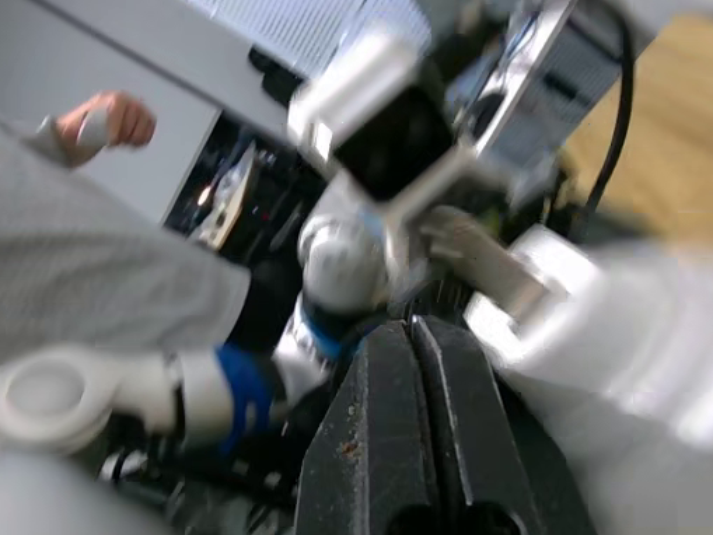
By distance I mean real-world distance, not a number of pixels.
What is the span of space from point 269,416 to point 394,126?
0.876 feet

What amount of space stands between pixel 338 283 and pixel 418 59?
0.626 feet

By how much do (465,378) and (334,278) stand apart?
10.68 inches

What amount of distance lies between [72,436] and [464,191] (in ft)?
0.84

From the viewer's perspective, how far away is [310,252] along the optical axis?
0.35 meters

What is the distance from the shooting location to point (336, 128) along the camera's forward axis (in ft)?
0.57

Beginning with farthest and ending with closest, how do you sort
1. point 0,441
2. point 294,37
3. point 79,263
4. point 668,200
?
point 294,37, point 79,263, point 668,200, point 0,441

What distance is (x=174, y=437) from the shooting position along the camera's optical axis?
1.139ft

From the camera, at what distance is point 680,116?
1.700ft

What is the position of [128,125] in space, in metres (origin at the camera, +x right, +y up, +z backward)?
(-0.391, 0.244, -0.941)

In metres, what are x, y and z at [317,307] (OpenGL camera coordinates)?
(-0.025, -0.026, -0.356)

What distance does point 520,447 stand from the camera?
2.51 inches

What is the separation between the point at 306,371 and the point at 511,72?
777 mm

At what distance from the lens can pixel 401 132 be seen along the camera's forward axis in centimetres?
17.9

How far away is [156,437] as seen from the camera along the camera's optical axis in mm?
342

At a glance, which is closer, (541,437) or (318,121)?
(541,437)

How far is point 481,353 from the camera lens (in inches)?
3.04

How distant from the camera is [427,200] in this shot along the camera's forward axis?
19.4 cm

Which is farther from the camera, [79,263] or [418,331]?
[79,263]

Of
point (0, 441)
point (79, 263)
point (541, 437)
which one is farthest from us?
point (79, 263)

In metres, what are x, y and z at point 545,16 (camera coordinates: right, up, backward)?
(0.330, 0.437, -0.942)

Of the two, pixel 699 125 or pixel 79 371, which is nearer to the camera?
pixel 79 371

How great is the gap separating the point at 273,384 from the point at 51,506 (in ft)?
0.53
